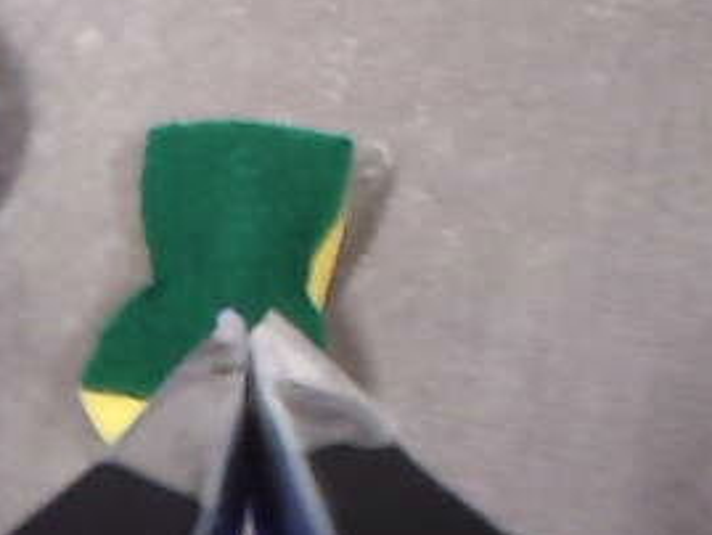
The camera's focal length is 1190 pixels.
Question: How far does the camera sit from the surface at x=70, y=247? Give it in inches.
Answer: 15.5

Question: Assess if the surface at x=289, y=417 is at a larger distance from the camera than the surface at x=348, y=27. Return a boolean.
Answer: False

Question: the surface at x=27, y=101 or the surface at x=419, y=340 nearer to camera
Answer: surface at x=419, y=340

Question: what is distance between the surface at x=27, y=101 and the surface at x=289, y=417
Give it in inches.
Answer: 14.0

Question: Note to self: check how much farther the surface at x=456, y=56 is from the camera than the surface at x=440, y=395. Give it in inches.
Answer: 3.2

